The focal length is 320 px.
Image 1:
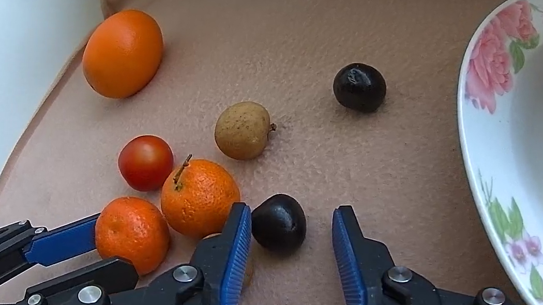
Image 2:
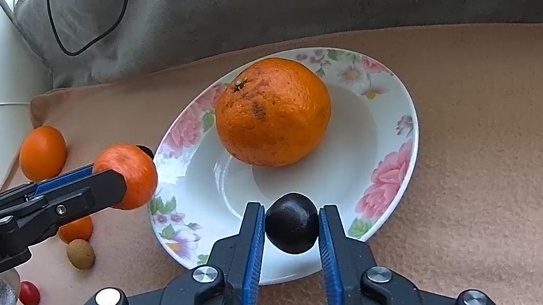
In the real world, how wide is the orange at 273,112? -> About 7 cm.
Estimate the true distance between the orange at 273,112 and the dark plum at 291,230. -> About 8 cm.
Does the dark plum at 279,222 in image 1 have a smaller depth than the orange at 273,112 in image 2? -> Yes.
